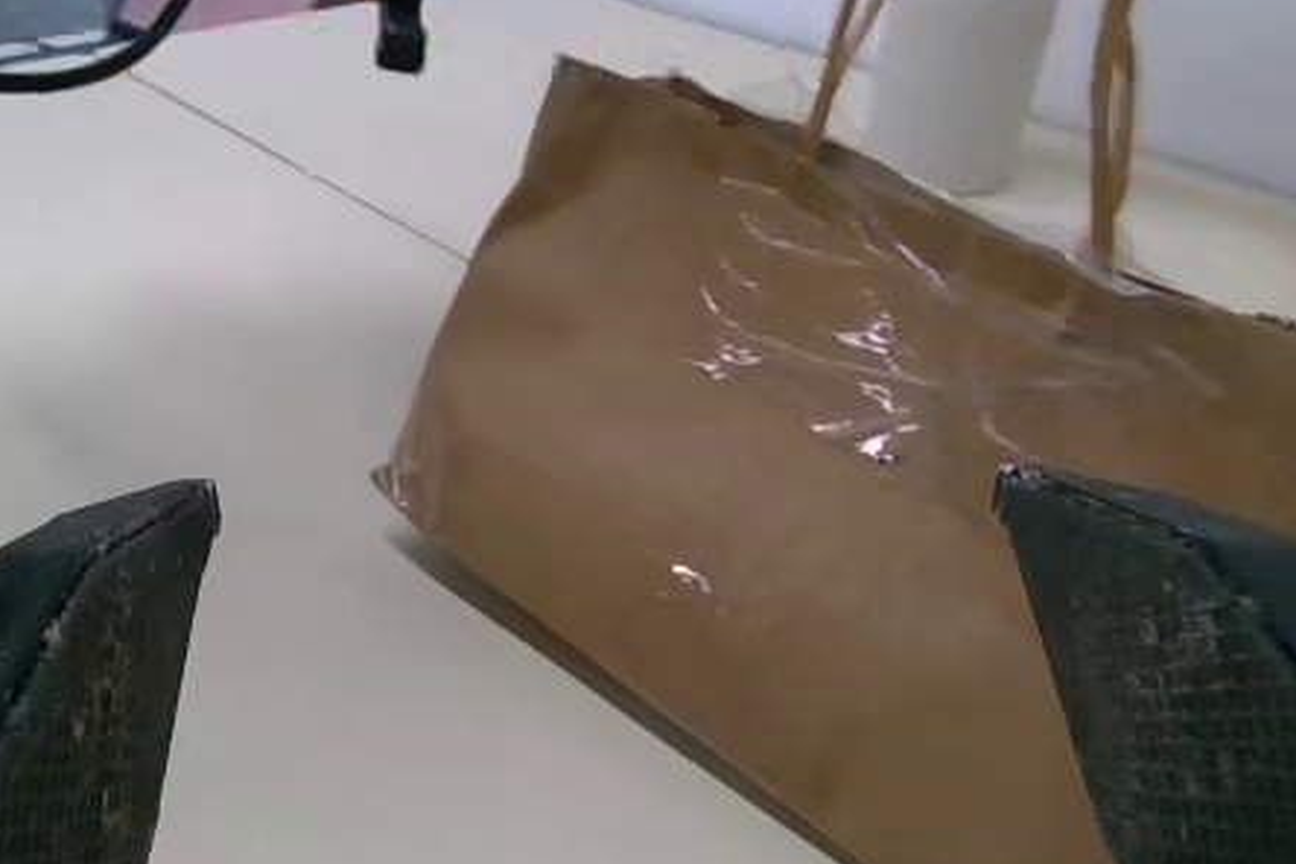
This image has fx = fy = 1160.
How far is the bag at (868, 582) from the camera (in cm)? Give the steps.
Physical size ≈ 12.8 cm
Endpoints: (771, 797), (1021, 244)
Size in pixels = √((1021 − 771)² + (797 − 244)²) = 607 px
Distance from the camera = focal length × physical size ÷ size in pixels = 1160 × 12.8 ÷ 607 = 24.5 cm
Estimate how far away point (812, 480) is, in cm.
25.2
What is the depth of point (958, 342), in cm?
24.2
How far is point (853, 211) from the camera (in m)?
0.26
